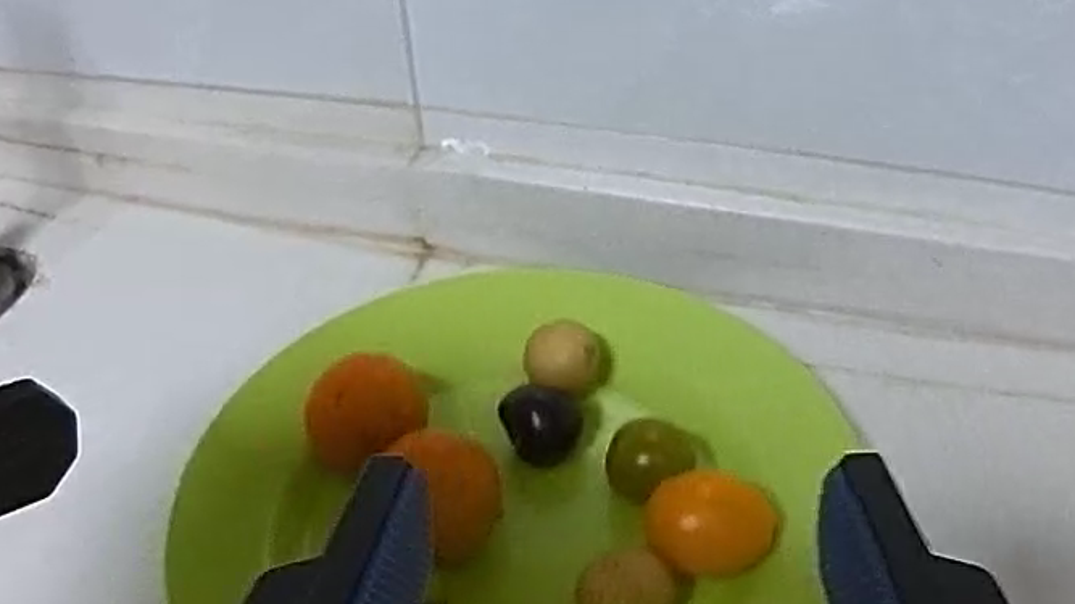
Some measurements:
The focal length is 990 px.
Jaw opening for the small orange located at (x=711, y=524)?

38 mm

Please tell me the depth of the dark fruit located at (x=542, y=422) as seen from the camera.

307 mm

